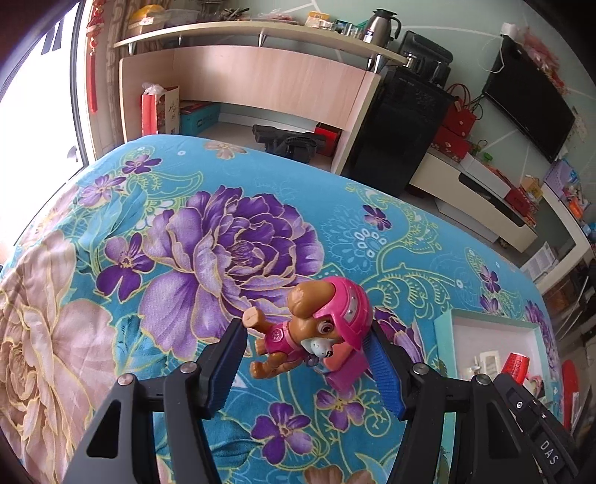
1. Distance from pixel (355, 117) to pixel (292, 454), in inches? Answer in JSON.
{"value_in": 39.0}
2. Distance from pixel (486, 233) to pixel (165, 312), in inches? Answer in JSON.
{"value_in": 75.0}
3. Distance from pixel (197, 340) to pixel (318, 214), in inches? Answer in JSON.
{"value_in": 7.9}
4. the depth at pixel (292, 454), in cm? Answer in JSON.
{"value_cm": 12.3}
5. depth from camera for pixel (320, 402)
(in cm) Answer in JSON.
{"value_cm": 15.6}
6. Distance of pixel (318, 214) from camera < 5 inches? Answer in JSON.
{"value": false}
